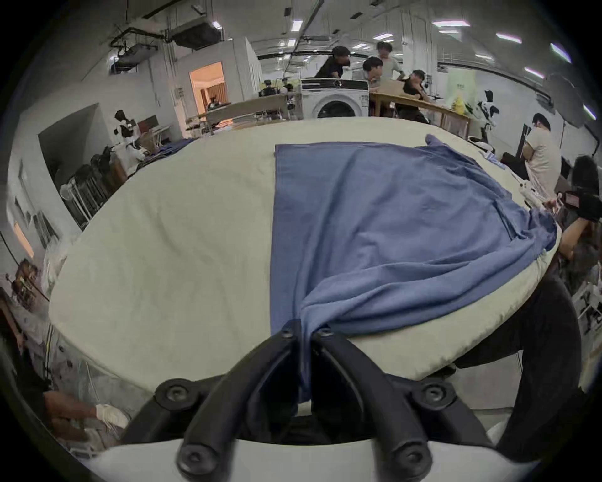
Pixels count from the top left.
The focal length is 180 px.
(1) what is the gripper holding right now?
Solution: an edge of the blue cloth
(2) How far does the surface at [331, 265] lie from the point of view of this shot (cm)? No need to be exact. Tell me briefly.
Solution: The distance between the lens and the surface at [331, 265] is 18 cm.
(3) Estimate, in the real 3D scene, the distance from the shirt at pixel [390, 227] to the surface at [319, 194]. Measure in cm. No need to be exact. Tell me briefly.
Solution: As the crow flies, the shirt at pixel [390, 227] to the surface at [319, 194] is 12 cm.
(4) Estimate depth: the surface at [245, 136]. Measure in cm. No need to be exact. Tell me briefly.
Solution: The z-distance from the camera to the surface at [245, 136] is 68 cm.
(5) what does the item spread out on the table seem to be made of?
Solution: it seems to be made of soft woven or knit fabric.
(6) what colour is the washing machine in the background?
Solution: white with a dark door
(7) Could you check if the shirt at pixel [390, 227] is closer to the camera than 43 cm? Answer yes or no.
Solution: Yes
